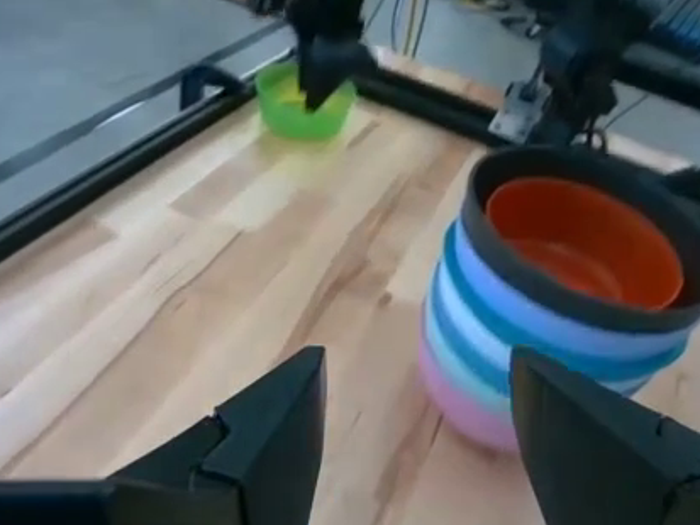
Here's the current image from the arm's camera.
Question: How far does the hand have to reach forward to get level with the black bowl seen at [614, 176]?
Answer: 10.3 inches.

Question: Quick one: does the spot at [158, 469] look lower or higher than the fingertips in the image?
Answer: Lower.

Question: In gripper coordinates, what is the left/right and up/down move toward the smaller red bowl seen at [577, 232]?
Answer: Right: 5.1 inches, down: 1.8 inches.

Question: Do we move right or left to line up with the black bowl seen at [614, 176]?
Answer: Right.

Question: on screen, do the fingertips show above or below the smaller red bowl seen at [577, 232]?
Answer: Below.

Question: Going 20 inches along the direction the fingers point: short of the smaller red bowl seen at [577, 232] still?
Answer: No.

